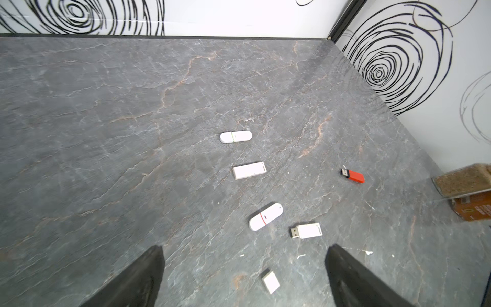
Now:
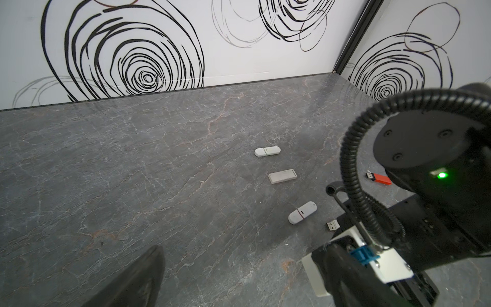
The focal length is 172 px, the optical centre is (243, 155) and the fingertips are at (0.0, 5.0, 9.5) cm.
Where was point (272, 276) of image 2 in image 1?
[220, 295]
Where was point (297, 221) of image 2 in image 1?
[257, 228]
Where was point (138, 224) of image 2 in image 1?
[44, 235]
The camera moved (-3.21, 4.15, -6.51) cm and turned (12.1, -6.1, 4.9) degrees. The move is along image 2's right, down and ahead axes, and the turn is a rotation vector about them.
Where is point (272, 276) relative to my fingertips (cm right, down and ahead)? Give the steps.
Same point in image 1: (220, 295)
Lens distortion: small
With the camera's turn undone = (220, 295) rotated by (-12.1, 6.1, -4.9) degrees = (252, 369)
Parallax in y = 369 − 276 = 93 px
Pixels from centre = 369 − 155 = 214 px
Depth = (focal length × move down − pixels from centre × move ahead) ÷ parallax = (172 × 4.15 − 214 × (-6.51)) ÷ 93 = (713.8 − (-1393.14)) ÷ 93 = 2106.94 ÷ 93 = 22.7 cm
Right of the camera ≈ 3.8 cm
Down from the camera ≈ 15.1 cm
From the fingertips = (right, down, depth) − fingertips = (3.8, 15.1, 22.7) − (0.0, 5.0, 9.5) = (3.8, 10.1, 13.2) cm
Would closing now pinch that exact spot? no
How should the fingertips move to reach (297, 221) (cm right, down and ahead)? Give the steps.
Same point in image 1: (257, 228)
Lens distortion: small
With the camera's turn undone = (257, 228) rotated by (-12.1, 6.1, -4.9) degrees = (288, 275)
Parallax in y = 275 − 221 = 54 px
Pixels from centre = 275 − 155 = 120 px
Depth = (focal length × move down − pixels from centre × move ahead) ÷ parallax = (172 × 4.15 − 120 × (-6.51)) ÷ 54 = (713.8 − (-781.2)) ÷ 54 = 1495 ÷ 54 = 27.7 cm
Right of the camera ≈ 8.6 cm
Down from the camera ≈ 10.1 cm
From the fingertips = (right, down, depth) − fingertips = (8.6, 10.1, 27.7) − (0.0, 5.0, 9.5) = (8.6, 5.1, 18.2) cm
Would closing now pinch that exact spot? no
